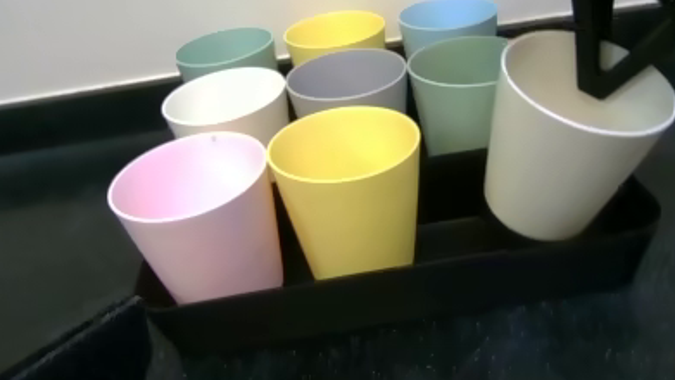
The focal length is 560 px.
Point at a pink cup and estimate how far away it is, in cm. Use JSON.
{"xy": [199, 225], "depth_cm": 24.7}
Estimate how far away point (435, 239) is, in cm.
34.7
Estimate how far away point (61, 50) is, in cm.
52.0
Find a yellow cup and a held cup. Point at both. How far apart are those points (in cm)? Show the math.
Yellow cup: at (347, 189), depth ≈ 25.1 cm
Held cup: at (567, 147), depth ≈ 23.5 cm
Difference across the image ≈ 9.5 cm
Depth difference = 25.1 - 23.5 = 1.6 cm
Total distance = √(difference across the image² + depth difference²) = √(9.5² + 1.6²) = 9.6 cm
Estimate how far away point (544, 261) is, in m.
0.276
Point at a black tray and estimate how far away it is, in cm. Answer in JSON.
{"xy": [415, 282], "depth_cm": 27.5}
